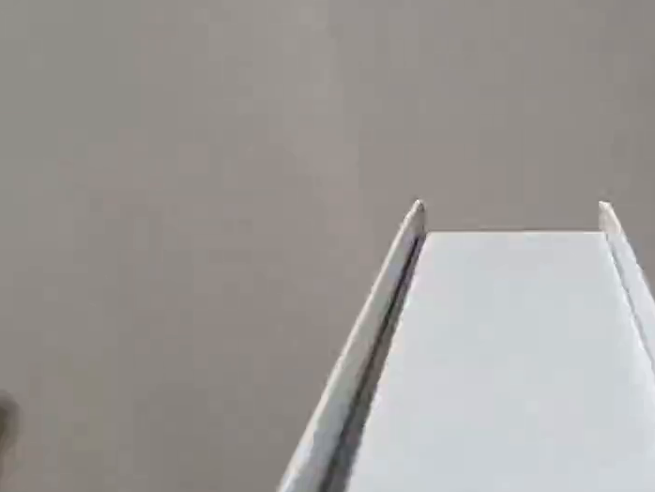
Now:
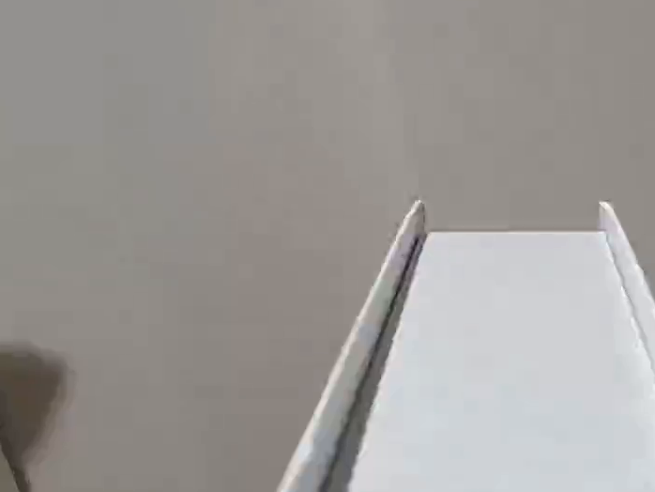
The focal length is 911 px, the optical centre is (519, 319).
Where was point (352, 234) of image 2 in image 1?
[306, 268]
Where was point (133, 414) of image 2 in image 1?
[83, 453]
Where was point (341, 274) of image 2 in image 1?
[295, 309]
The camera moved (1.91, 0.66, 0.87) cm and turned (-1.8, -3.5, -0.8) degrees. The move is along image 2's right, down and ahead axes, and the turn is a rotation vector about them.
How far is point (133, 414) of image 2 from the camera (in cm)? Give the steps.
Same point in image 1: (83, 453)
Lens distortion: too large to triangulate
Depth by eye ≈ 151.2 cm
